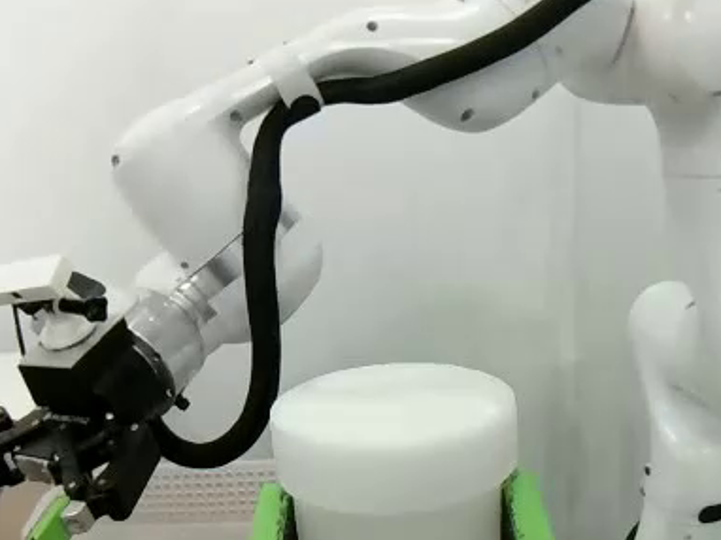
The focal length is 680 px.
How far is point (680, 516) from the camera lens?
2.215ft

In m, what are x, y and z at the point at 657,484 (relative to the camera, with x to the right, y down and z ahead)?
(0.340, 0.241, 0.704)

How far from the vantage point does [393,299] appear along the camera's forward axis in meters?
1.479

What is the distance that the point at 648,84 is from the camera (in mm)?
528

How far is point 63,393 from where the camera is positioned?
0.400 meters

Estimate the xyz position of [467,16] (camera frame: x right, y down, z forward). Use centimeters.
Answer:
(7.5, -18.3, 46.6)

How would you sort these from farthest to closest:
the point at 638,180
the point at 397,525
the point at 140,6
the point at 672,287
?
the point at 638,180, the point at 140,6, the point at 672,287, the point at 397,525

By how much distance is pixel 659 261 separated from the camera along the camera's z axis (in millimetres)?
1483

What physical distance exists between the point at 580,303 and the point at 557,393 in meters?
0.224

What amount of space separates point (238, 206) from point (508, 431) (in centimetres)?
35.9

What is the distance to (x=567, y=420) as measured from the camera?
1.560 meters

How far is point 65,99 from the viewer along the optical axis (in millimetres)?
1347

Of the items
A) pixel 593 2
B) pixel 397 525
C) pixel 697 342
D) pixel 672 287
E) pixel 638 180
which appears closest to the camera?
pixel 397 525

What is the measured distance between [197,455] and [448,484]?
384mm

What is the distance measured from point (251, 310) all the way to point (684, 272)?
17.21 inches

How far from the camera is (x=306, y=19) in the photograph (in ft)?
4.290

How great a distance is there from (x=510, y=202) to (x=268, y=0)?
0.655m

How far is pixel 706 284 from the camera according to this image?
1.970ft

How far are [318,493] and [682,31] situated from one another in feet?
1.631

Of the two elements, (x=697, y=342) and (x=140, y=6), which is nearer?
(x=697, y=342)

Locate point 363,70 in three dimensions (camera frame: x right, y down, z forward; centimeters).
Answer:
(0.2, -14.1, 47.0)

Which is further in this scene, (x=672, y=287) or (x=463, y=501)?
(x=672, y=287)

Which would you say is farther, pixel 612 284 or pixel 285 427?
pixel 612 284
